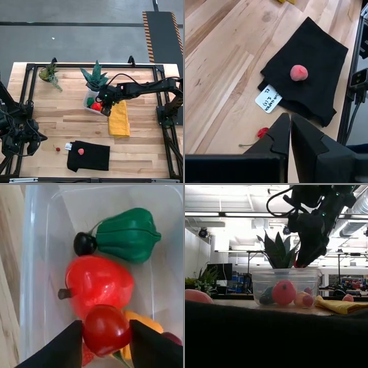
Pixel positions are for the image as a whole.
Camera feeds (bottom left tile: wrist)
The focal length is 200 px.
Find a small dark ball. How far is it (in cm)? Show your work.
Pixel: (85, 243)
Endpoints: (73, 244), (96, 244)
Apparent size = 96 - 73 = 23 px
Actual size ~ 2.2 cm
Depth = focal length * actual size / apparent size = 200 * 2.2 / 23 = 19.1 cm
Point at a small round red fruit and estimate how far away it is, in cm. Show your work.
Pixel: (105, 329)
Endpoints: (107, 305), (107, 354)
Apparent size = 354 - 305 = 49 px
Actual size ~ 2.3 cm
Depth = focal length * actual size / apparent size = 200 * 2.3 / 49 = 9.4 cm
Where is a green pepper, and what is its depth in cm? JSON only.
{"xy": [127, 235], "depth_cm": 17.0}
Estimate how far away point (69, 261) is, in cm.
21.6
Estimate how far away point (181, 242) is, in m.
0.207
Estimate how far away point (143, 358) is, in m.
0.082
